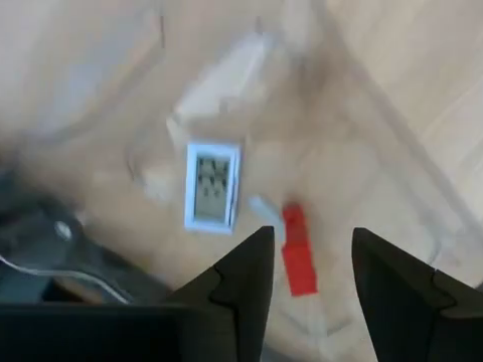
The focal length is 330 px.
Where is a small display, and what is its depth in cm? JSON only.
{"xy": [210, 187], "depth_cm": 22.5}
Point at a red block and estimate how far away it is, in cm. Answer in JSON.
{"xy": [297, 264], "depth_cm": 19.0}
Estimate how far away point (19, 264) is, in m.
0.22
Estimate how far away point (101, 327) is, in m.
0.04
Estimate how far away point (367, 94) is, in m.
0.22
